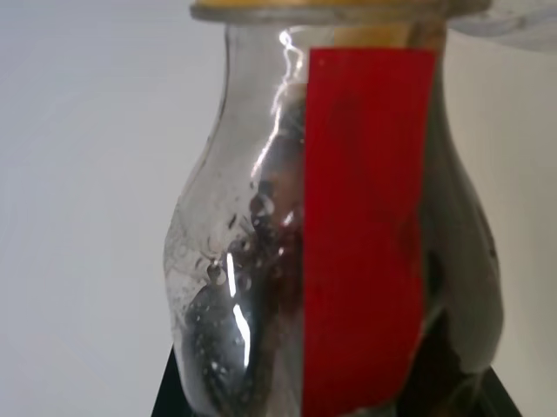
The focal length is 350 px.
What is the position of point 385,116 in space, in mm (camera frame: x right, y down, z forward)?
(30, -26, 94)

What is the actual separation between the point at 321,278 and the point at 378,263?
0.014 meters

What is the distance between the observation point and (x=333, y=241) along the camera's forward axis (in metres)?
0.080

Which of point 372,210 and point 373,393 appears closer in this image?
point 373,393

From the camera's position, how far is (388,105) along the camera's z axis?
0.095 metres

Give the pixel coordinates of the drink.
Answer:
(279, 260)

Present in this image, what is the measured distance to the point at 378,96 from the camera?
9.5 cm

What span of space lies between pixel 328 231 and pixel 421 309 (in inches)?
1.06

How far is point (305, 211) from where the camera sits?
0.299ft

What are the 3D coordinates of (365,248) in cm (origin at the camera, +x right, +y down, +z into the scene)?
(2.0, 0.9, 7.8)

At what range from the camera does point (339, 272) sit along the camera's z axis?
0.239 feet

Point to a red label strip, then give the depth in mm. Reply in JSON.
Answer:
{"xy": [365, 234], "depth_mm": 82}

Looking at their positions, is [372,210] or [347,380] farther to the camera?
[372,210]

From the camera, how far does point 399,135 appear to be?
0.128m

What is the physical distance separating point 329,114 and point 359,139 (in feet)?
0.035

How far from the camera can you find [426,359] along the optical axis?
0.209 feet

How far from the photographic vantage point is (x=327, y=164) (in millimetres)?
92

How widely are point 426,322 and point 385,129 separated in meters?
0.051
